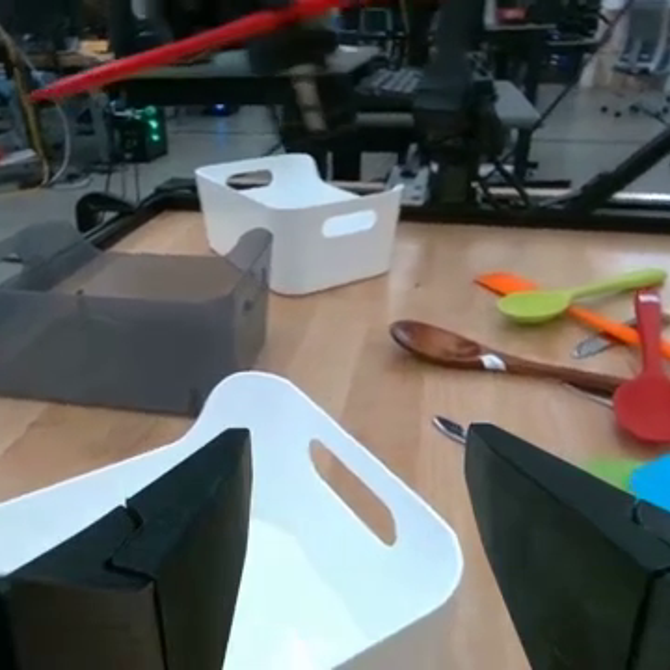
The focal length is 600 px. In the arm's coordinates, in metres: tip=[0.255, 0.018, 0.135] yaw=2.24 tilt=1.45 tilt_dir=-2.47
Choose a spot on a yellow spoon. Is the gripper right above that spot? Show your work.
Yellow spoon: at (531, 306)
Spot straight below the gripper: below the picture
Error right in the picture ≈ 0.168 m
Error up in the picture ≈ 0.346 m
Picture right, in the arm's axes = (cos(yaw), sin(yaw)) = (cos(2.24), sin(2.24)) = (-0.620, 0.784)
Picture up, in the arm's axes = (-sin(yaw), cos(yaw)) = (-0.784, -0.620)
Move = error right × picture right + error up × picture up = 0.168 × (-0.620, 0.784) + 0.346 × (-0.784, -0.620) = (-0.375, -0.083) m
Target = tip + move = (0.255, 0.018) + (-0.375, -0.083) = (-0.120, -0.065) m
Length of the move = √((-0.375)² + (-0.083)²) = 0.384 m
Lined up (within 0.02 m)? 0.384 ≥ 0.02, so no
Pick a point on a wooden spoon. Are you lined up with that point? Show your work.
Wooden spoon: at (432, 343)
Spot straight below the gripper: below the picture
Error right in the picture ≈ 0.081 m
Error up in the picture ≈ 0.292 m
Picture right, in the arm's axes = (cos(yaw), sin(yaw)) = (cos(2.24), sin(2.24)) = (-0.620, 0.784)
Picture up, in the arm's axes = (-sin(yaw), cos(yaw)) = (-0.784, -0.620)
Move = error right × picture right + error up × picture up = 0.081 × (-0.620, 0.784) + 0.292 × (-0.784, -0.620) = (-0.279, -0.118) m
Target = tip + move = (0.255, 0.018) + (-0.279, -0.118) = (-0.024, -0.100) m
Length of the move = √((-0.279)² + (-0.118)²) = 0.303 m
Lined up (within 0.02 m)? 0.303 ≥ 0.02, so no
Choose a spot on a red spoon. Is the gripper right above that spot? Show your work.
Red spoon: at (656, 408)
Spot straight below the gripper: below the picture
Error right in the picture ≈ 0.191 m
Error up in the picture ≈ 0.201 m
Picture right, in the arm's axes = (cos(yaw), sin(yaw)) = (cos(2.24), sin(2.24)) = (-0.620, 0.784)
Picture up, in the arm's axes = (-sin(yaw), cos(yaw)) = (-0.784, -0.620)
Move = error right × picture right + error up × picture up = 0.191 × (-0.620, 0.784) + 0.201 × (-0.784, -0.620) = (-0.276, 0.025) m
Target = tip + move = (0.255, 0.018) + (-0.276, 0.025) = (-0.021, 0.043) m
Length of the move = √((-0.276)² + 0.025²) = 0.277 m
Lined up (within 0.02 m)? 0.277 ≥ 0.02, so no
